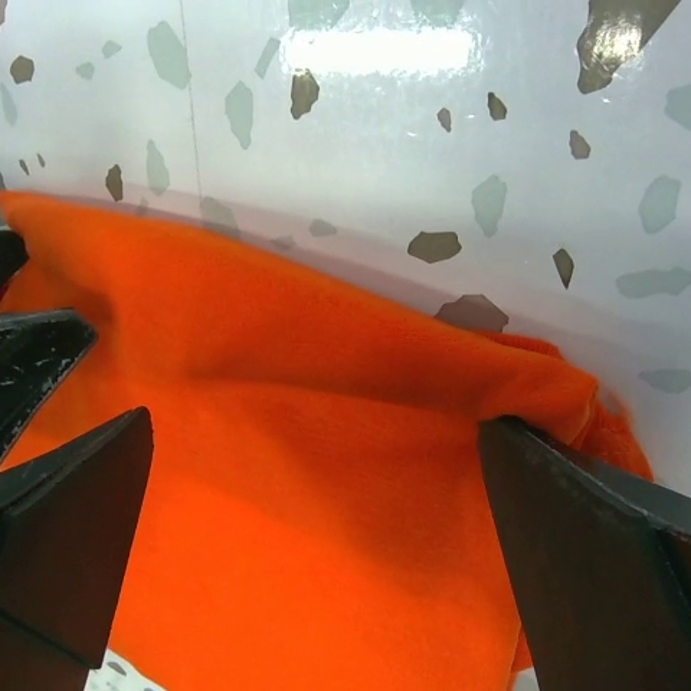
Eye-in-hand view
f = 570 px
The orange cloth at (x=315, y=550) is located 5.8 centimetres from the end effector's fingertips.
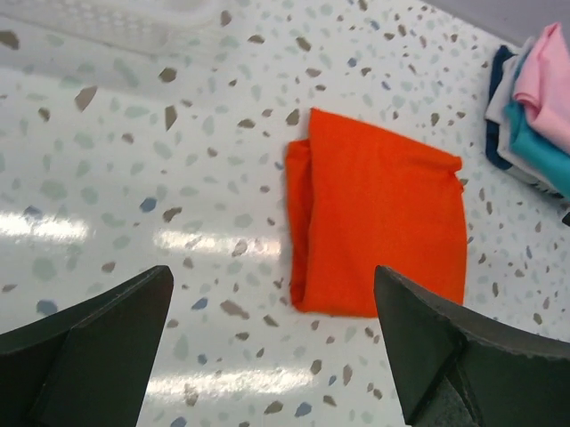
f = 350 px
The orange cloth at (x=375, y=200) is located 26.9 centimetres from the end effector's fingertips.
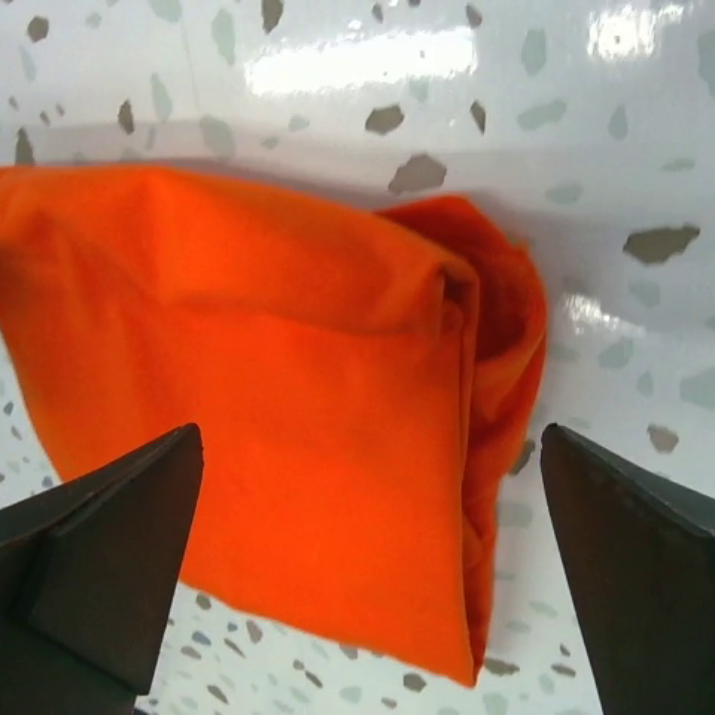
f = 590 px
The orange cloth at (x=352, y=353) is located 4.5 centimetres from the end effector's fingertips.
